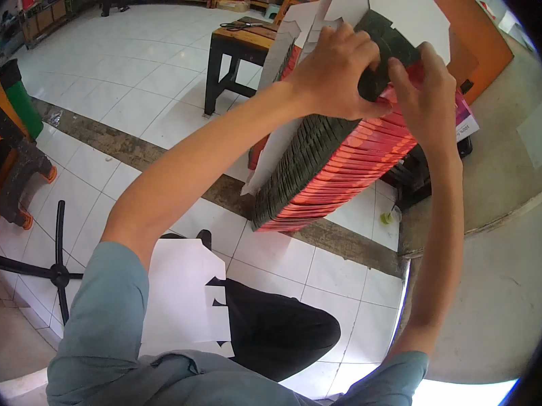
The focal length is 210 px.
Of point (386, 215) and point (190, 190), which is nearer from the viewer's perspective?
point (190, 190)

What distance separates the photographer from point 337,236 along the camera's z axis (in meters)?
0.88

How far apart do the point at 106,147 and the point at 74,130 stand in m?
0.32

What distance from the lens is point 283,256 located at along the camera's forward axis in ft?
2.47

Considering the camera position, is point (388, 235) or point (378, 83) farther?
point (388, 235)

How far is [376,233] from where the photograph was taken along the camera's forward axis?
0.94 meters

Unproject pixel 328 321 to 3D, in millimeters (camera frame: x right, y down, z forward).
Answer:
(173, 345, 518)

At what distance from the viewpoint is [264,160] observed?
0.48 metres

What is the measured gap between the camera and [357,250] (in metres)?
0.88

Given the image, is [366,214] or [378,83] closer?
[378,83]

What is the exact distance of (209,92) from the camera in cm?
77.0

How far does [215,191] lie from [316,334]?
23.91 inches

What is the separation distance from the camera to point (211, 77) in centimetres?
72.7

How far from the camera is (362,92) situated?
19.6 cm

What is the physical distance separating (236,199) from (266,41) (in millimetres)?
597

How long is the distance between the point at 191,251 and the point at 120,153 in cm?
58.3

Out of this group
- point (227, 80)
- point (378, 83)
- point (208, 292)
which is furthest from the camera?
point (227, 80)

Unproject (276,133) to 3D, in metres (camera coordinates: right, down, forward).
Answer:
(0.012, -0.143, 0.413)

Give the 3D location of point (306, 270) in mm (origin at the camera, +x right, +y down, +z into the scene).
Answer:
(140, 262, 772)

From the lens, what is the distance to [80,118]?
0.69 metres

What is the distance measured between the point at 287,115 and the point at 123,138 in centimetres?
86.3

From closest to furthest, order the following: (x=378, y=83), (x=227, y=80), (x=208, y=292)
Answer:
(x=378, y=83)
(x=208, y=292)
(x=227, y=80)

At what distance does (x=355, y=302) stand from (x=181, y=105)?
123.6cm
